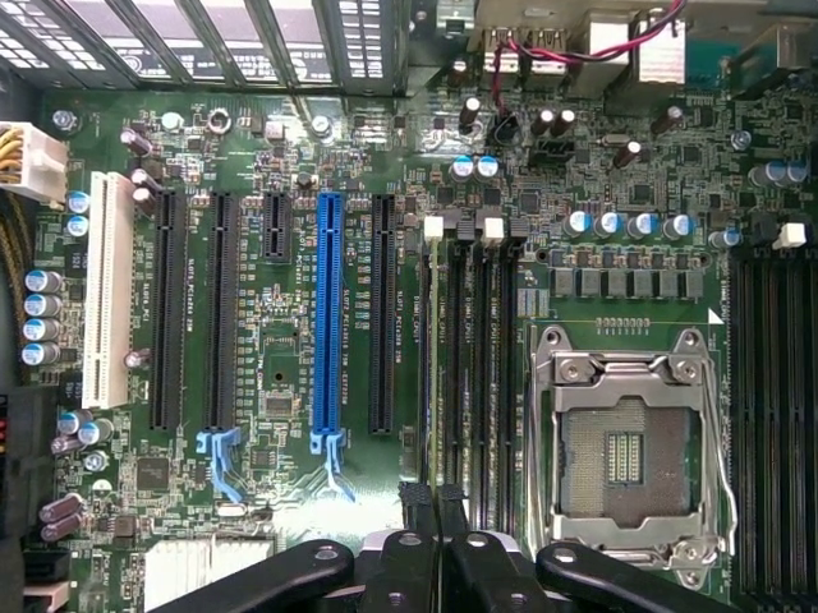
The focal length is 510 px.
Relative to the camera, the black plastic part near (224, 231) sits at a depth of 19.1 cm.
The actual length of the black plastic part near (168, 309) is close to 8.8 cm.
